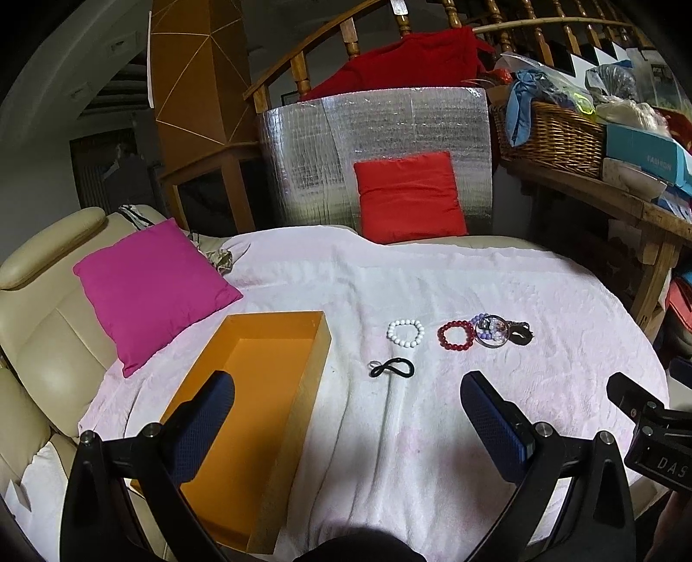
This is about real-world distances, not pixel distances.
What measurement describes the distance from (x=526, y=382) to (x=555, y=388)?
5.2cm

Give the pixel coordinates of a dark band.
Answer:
(520, 334)

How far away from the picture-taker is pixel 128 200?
9.648ft

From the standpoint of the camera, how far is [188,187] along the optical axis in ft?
3.197

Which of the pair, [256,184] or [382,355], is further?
[256,184]

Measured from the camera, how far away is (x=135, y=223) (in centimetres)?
79.4

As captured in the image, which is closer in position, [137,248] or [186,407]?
[186,407]

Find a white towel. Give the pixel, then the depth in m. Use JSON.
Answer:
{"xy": [432, 415], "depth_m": 0.304}

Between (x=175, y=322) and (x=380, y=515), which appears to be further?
(x=175, y=322)

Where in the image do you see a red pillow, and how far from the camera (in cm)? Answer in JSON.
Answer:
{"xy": [409, 197], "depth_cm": 93.8}

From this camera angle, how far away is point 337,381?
387 millimetres

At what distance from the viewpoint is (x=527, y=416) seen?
25.9 cm

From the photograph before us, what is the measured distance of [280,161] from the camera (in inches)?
42.47

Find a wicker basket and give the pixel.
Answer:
(549,134)

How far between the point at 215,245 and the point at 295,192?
464 mm

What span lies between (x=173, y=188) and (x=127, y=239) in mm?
554

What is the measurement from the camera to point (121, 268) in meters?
0.509

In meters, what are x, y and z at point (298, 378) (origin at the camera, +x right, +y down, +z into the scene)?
(-0.072, 0.127, 0.395)

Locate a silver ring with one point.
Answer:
[491,330]

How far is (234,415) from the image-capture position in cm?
34.7

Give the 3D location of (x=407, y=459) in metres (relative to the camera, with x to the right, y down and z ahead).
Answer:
(0.072, 0.190, 0.263)

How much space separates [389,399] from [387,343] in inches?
4.32

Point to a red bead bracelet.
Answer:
(454, 334)
